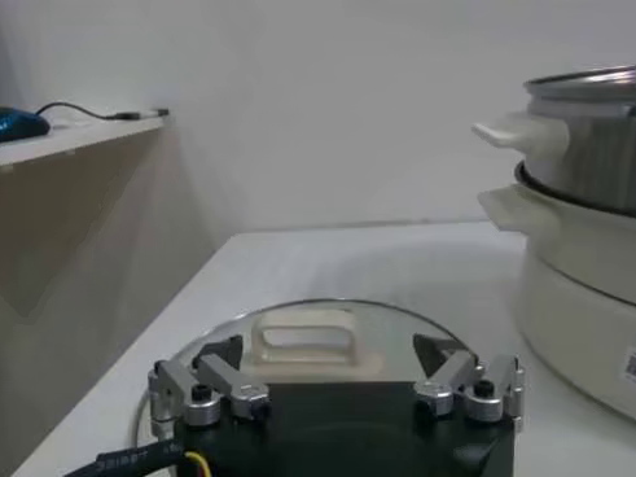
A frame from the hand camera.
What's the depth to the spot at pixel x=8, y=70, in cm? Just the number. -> 72.0
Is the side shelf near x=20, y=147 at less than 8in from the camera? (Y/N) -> N.
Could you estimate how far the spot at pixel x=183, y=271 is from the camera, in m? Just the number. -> 0.793
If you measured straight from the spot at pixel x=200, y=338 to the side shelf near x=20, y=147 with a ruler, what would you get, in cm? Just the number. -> 27.9
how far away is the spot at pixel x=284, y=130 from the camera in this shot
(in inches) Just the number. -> 26.9
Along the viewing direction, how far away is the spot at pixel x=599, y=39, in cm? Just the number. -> 57.6
